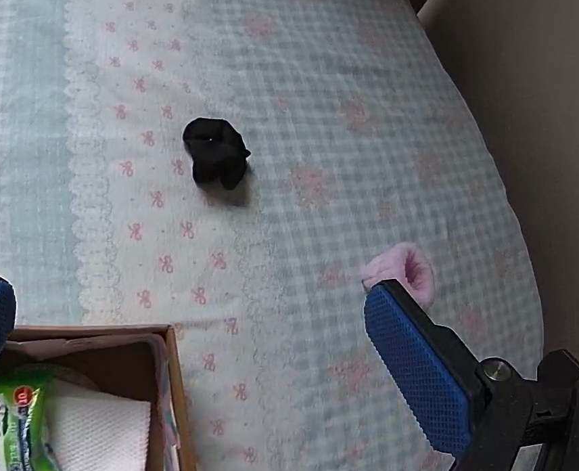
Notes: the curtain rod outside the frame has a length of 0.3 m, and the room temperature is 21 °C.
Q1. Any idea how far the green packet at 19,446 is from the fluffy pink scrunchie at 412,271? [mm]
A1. roughly 366mm

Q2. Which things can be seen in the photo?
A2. Black fabric item, fluffy pink item, open box, green packet, white textured sheet, patterned fabric, gripper

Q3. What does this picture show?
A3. A gripper with blue pads reaches over a patterned bed-like fabric surface holding a small black fabric item, a fluffy pink item and an open box.

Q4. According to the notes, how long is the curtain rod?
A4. 0.3 m

